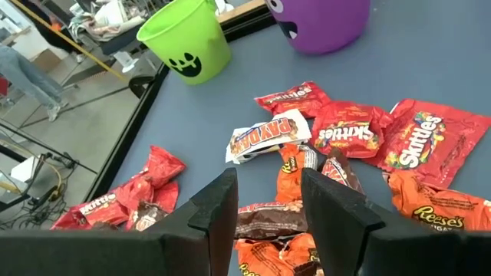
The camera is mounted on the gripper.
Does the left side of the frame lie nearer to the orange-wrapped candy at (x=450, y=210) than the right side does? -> no
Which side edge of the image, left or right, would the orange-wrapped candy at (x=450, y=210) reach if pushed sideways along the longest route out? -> left
